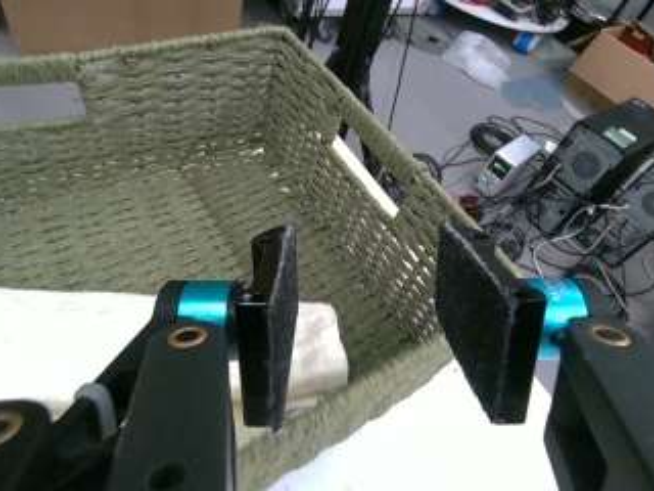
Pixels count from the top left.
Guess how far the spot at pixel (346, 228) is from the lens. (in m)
0.340 metres
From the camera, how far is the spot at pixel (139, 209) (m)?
0.336 metres
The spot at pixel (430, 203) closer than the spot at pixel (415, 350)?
no
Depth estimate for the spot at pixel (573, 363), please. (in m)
0.066 metres
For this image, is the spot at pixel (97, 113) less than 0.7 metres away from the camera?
yes
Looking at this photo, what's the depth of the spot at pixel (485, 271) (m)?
0.085 metres
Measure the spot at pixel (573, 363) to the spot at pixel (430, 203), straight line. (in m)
0.199 metres
